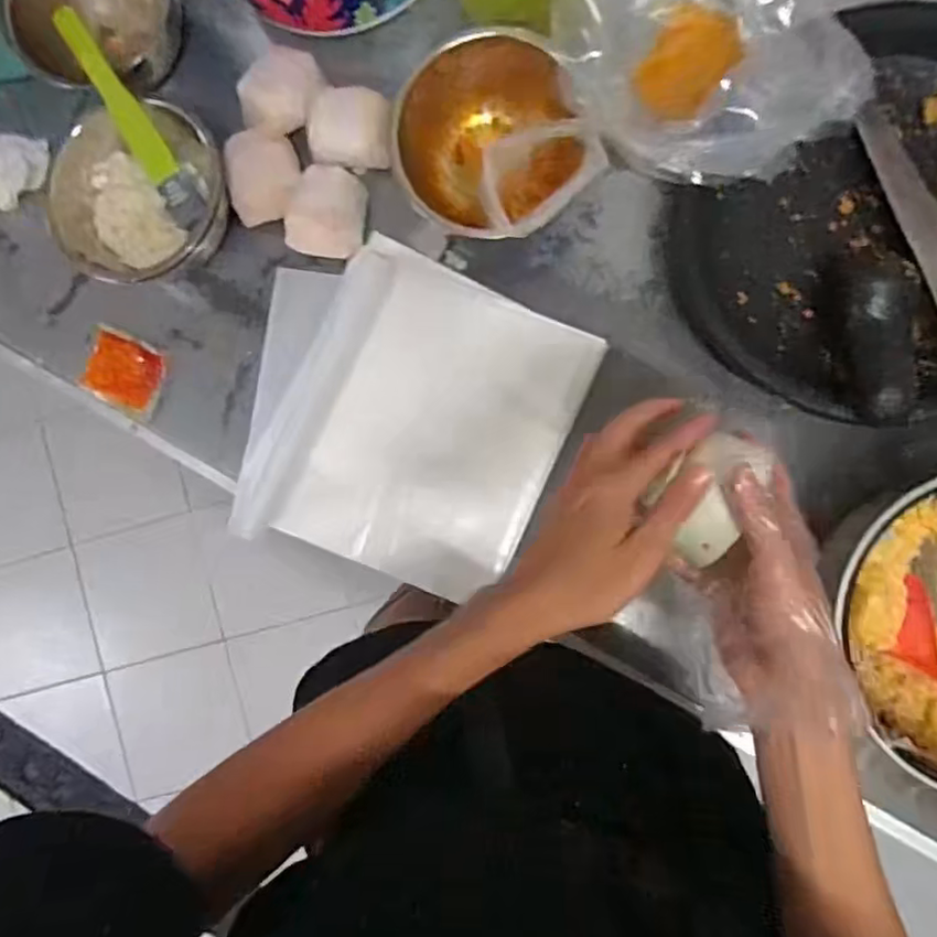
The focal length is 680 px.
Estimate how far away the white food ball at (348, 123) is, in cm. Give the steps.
Edges: (357, 85), (357, 172)
True size ≈ 7.9 cm
Apparent size = 172 - 85 = 87 px
Depth = focal length · true size / apparent size = 680 · 7.9 / 87 = 61.7 cm
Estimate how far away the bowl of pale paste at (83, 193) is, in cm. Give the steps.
Edges: (146, 100), (146, 281)
True size ≈ 17.4 cm
Apparent size = 281 - 100 = 181 px
Depth = focal length · true size / apparent size = 680 · 17.4 / 181 = 65.4 cm
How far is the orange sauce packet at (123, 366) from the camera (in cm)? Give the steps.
Edges: (87, 357), (160, 389)
True size ≈ 8.1 cm
Apparent size = √((160 - 87)² + (389 - 357)²) = 80 px
Depth = focal length · true size / apparent size = 680 · 8.1 / 80 = 68.8 cm
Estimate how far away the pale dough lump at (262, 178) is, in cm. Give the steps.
Edges: (253, 128), (253, 228)
True size ≈ 9.4 cm
Apparent size = 228 - 128 = 100 px
Depth = focal length · true size / apparent size = 680 · 9.4 / 100 = 63.9 cm
